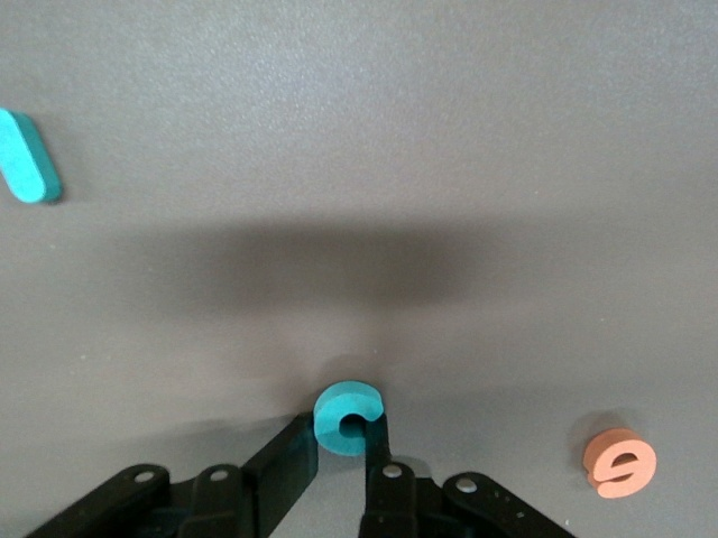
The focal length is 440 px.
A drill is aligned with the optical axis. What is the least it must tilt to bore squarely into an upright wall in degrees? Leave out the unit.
76

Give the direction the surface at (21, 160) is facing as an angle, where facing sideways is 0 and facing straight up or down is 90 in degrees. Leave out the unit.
89

